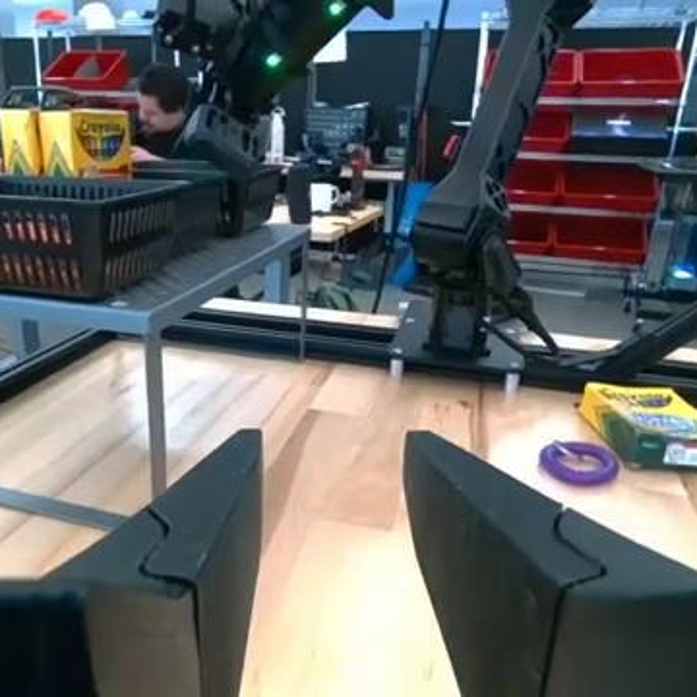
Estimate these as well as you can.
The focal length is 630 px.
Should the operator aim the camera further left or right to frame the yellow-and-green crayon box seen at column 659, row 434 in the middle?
Right.
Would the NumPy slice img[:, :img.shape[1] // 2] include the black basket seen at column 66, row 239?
Yes.
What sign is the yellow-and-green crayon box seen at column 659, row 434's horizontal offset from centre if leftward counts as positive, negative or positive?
Negative.
